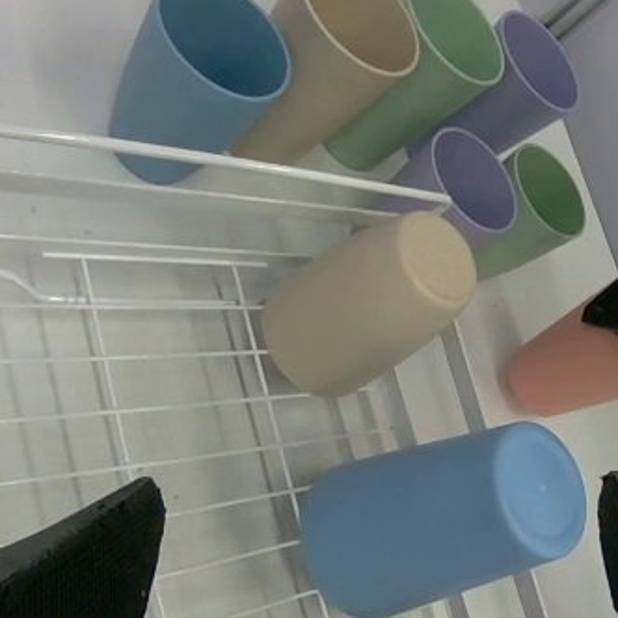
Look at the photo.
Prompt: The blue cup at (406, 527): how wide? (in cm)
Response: 6.7 centimeters

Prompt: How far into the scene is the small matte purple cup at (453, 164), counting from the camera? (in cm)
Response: 51.0 centimeters

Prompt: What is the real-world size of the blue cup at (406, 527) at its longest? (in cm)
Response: 14.3 centimeters

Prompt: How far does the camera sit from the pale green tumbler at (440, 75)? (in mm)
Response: 466 millimeters

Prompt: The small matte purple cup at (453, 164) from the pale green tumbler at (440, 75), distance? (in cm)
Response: 6.3 centimeters

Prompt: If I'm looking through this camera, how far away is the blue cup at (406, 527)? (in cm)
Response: 32.7 centimeters

